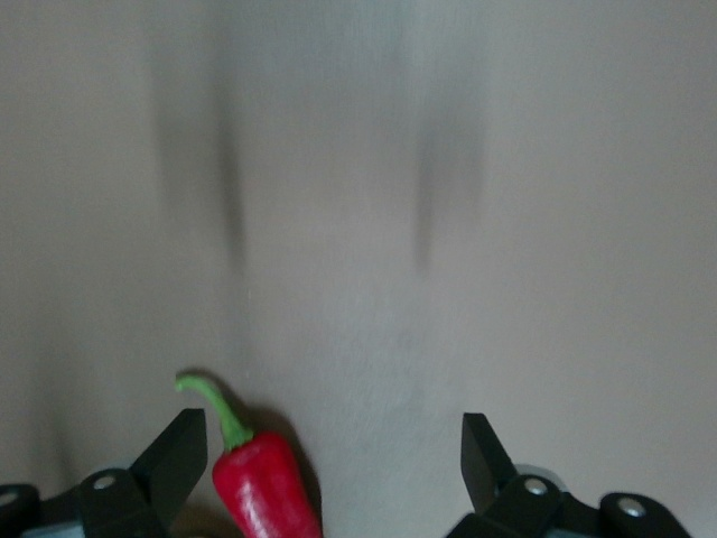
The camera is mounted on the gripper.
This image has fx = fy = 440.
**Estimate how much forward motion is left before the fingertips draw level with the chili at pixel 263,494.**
5.7 cm or so.

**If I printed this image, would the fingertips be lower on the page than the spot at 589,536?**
No.

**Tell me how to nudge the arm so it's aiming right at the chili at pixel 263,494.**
Slide 4.1 cm to the left and 5.9 cm down.

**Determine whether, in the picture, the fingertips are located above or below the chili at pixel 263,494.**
In the picture, the fingertips are above the chili at pixel 263,494.

